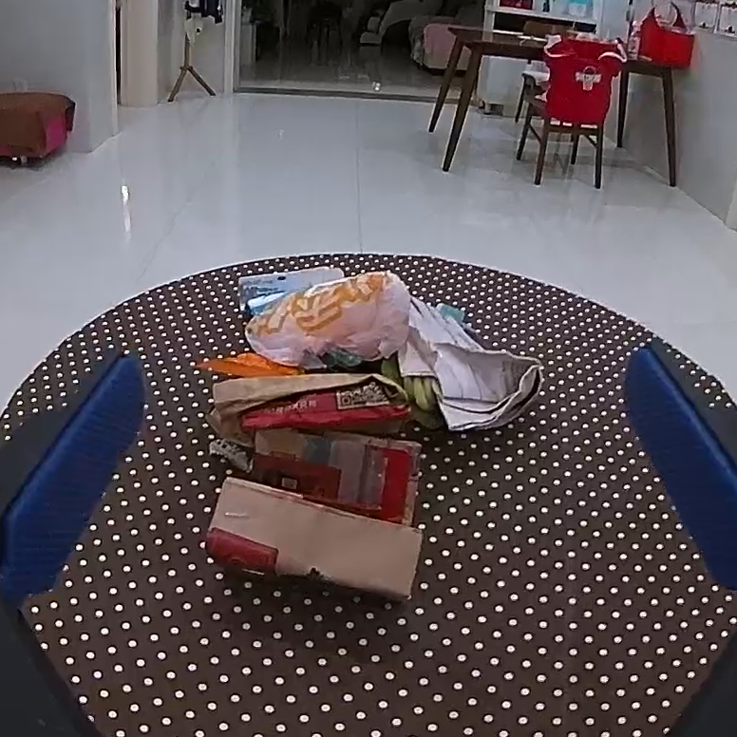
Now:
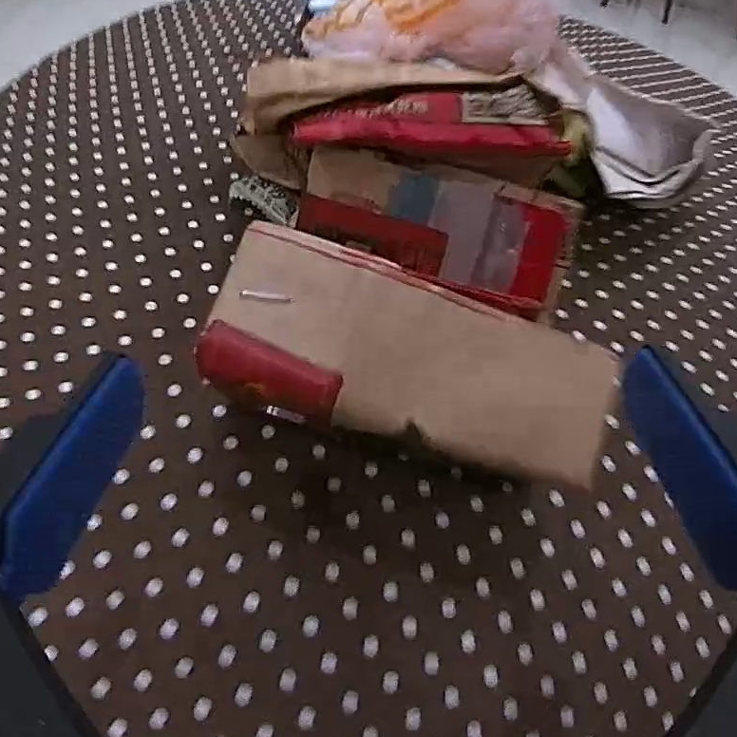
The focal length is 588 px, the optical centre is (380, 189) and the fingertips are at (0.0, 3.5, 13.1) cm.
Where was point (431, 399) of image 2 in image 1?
[324, 558]
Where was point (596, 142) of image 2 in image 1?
[442, 394]
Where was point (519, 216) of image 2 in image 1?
[381, 455]
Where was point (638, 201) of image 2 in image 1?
[476, 428]
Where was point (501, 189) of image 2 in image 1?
[369, 441]
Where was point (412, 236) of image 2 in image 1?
[320, 472]
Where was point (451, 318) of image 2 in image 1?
[330, 521]
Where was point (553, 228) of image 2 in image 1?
[403, 460]
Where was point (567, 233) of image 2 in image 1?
[413, 462]
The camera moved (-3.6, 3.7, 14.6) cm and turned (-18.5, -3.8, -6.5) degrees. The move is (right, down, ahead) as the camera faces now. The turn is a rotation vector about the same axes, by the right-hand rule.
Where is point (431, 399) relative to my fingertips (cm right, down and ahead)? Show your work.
In image 1: (324, 558)
Lens distortion: too large to triangulate
Depth by eye ≈ 12.9 cm
Right of the camera ≈ 1.2 cm
Down from the camera ≈ 4.8 cm
Offset = (right, down, depth) - fingertips = (1.2, 4.8, 12.9) - (0.0, 3.5, 13.1) = (1.2, 1.3, -0.2) cm
Would closing now pinch that exact spot? maybe
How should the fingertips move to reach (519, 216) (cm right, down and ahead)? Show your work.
In image 1: (381, 455)
Lens distortion: large, but it has little effect on this depth
Corrected for the turn = (381, 455) rotated by (18.5, 3.8, 6.5) degrees = (401, 250)
Disparity in x = 401 - 519 = -118 px
Pixels from centre = 401 - 380 = 21 px
Depth = (focal length * move right - pixels from centre * move ahead) / disparity = (588 * (-3.6) - 21 * 14.6) / (-118) = (-2116.8 - 306.6) / (-118) = -2423.4 / (-118) = 20.5 cm
Right of the camera = (x - centre x) * depth / focal length = (519 - 380) * 20.5 / 588 = 4.8 cm
Down from the camera = (y - centre y) * depth / focal length = (216 - 189) * 20.5 / 588 = 0.9 cm
Offset = (right, down, depth) - fingertips = (4.8, 0.9, 20.5) - (0.0, 3.5, 13.1) = (4.8, -2.6, 7.4) cm
Would closing now pinch that exact spot? no
